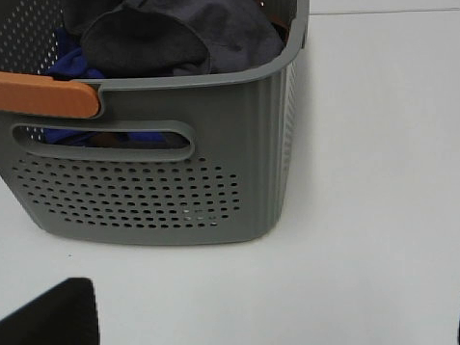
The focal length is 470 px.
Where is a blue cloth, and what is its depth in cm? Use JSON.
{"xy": [74, 63], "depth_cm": 50.4}
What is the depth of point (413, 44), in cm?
65.6
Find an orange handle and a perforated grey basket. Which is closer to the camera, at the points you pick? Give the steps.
Orange handle: pixel (31, 94), depth: about 28.2 cm
Perforated grey basket: pixel (165, 188), depth: about 36.3 cm
Depths: 28.2 < 36.3
Closer: orange handle
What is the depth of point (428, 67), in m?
0.62
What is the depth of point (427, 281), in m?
0.41
